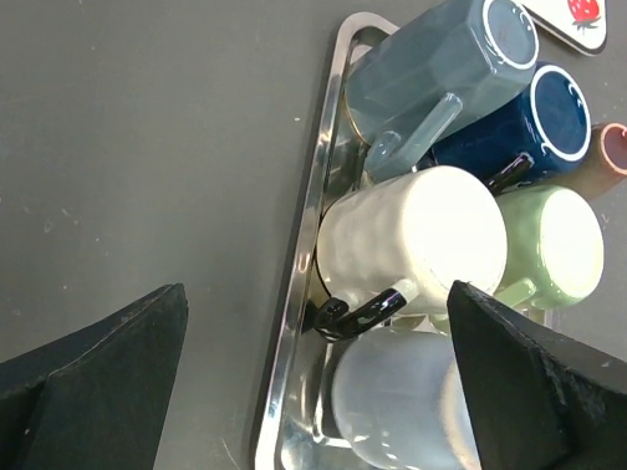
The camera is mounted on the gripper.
From the camera's perspective, should a hand pushing the cream mug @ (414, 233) sideways toward the gripper start on its right or left side? Answer in JSON. Answer: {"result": "right"}
If grasping right here misses the cream mug, should the retry be further to the right or left in the camera view? Answer in JSON. Answer: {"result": "right"}
